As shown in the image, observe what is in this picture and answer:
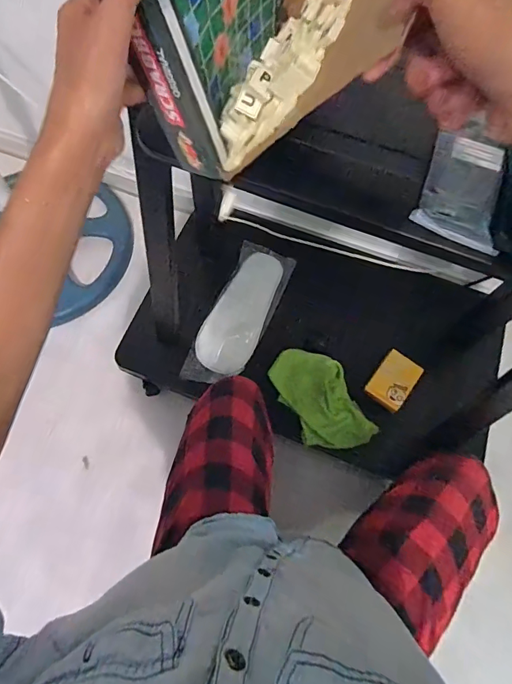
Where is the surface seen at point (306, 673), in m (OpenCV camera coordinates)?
(0.026, 0.174, 0.243)

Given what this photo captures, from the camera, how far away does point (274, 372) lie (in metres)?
0.808

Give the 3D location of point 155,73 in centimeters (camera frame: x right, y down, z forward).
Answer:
(-6.7, -17.9, 27.7)

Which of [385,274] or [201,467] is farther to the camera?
[385,274]

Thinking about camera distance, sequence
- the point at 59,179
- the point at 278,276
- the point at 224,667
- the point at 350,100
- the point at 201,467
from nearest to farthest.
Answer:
the point at 59,179 < the point at 224,667 < the point at 350,100 < the point at 201,467 < the point at 278,276

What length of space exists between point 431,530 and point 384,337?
423mm

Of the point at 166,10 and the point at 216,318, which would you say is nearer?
the point at 166,10

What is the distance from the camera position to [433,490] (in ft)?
2.101

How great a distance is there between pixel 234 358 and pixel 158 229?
1.054ft

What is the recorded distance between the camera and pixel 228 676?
25.6 cm

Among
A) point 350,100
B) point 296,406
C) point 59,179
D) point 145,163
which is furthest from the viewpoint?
point 296,406

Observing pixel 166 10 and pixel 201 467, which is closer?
pixel 166 10

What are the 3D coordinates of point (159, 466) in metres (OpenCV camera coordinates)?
(-0.186, 0.234, 0.844)

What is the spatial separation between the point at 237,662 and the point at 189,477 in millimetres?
362

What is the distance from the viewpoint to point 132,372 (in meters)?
0.843

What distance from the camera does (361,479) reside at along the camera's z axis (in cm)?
74.5

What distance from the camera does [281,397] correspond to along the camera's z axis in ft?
2.622

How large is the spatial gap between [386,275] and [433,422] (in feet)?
1.119

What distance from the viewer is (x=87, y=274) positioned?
94.2 cm

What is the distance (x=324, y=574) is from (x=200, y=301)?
545 millimetres

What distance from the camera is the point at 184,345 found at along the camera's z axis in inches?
34.44

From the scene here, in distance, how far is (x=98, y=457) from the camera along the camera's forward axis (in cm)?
83.3

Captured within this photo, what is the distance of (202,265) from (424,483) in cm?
53.4
